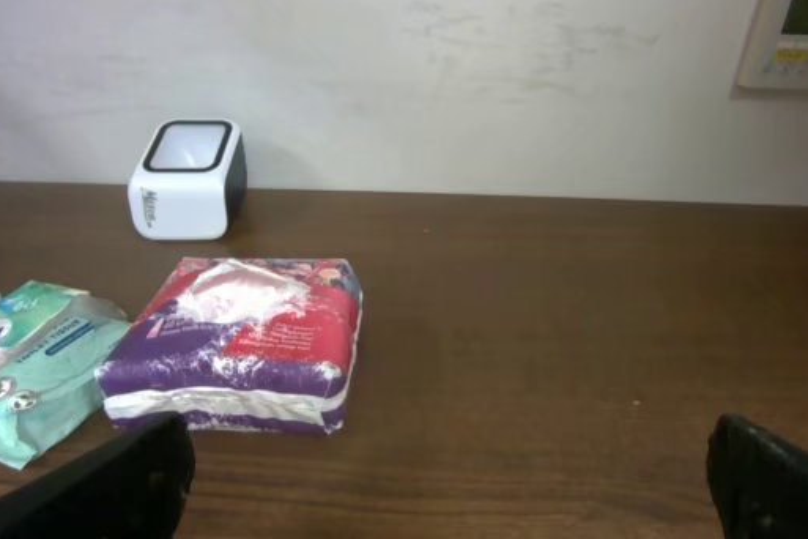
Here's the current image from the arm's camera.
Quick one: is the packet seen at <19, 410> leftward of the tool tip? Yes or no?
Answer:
yes
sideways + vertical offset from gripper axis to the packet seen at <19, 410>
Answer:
left: 22.4 cm, then down: 11.4 cm
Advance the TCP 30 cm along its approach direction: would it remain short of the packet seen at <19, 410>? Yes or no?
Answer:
no
